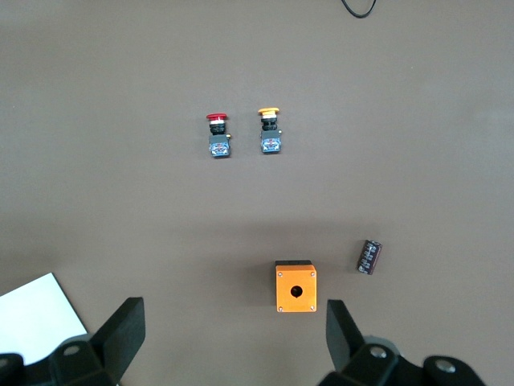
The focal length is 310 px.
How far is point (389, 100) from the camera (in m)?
0.583
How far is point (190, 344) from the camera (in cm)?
63.9
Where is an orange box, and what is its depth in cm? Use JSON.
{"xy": [297, 275], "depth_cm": 55.6}
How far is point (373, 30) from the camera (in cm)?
57.1
